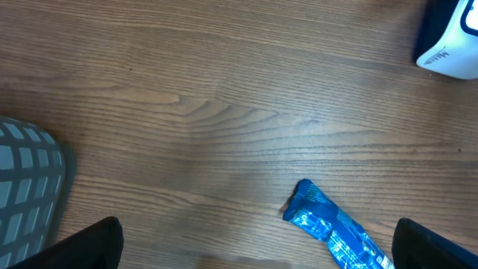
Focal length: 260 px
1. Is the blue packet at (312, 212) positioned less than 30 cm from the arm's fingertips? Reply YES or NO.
YES
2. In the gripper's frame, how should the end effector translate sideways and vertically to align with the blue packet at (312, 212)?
right by 6.9 cm, then down by 13.9 cm
